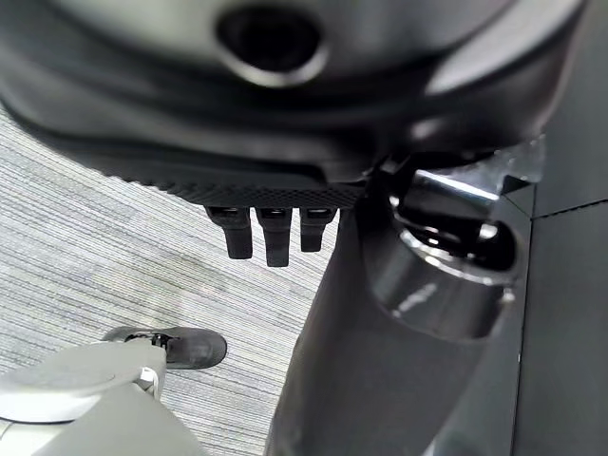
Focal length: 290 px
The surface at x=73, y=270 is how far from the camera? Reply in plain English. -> Roughly 488 millimeters from the viewpoint.
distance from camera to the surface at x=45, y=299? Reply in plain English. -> Estimated at 470 millimeters.
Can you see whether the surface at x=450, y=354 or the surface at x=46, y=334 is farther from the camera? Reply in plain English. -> I'd go with the surface at x=46, y=334.
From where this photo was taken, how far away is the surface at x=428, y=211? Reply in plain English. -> Depth: 67 millimeters.
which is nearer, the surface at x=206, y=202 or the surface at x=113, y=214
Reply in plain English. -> Looks like the surface at x=206, y=202.
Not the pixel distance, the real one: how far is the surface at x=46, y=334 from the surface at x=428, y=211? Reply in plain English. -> About 633 millimeters apart.
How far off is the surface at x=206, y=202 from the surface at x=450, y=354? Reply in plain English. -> I'd say 78 millimeters.
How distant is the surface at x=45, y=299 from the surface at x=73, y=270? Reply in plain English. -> That's roughly 59 millimeters.
